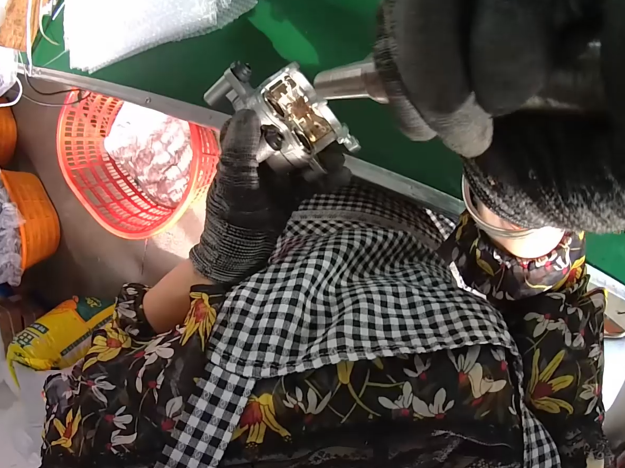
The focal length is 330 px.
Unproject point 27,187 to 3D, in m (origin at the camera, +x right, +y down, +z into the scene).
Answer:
(-1.265, -0.174, 1.033)

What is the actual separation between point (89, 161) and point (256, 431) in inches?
47.18

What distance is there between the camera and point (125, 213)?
96.0 centimetres

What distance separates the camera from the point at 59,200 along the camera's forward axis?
4.225 feet

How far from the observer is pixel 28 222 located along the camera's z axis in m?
0.971

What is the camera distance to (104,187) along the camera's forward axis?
97.8 cm

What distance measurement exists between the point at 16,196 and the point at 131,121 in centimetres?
64.1

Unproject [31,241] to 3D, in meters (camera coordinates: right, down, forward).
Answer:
(-1.186, 0.071, 1.011)

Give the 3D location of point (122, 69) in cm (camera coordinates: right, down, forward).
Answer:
(-24.3, -21.1, 33.0)

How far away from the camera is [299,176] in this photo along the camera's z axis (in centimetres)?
27.1

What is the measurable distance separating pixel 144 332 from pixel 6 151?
1.820 meters

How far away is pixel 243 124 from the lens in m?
0.203

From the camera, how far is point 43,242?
43.67 inches

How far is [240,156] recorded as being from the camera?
0.663 ft

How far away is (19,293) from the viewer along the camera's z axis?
3.803 feet
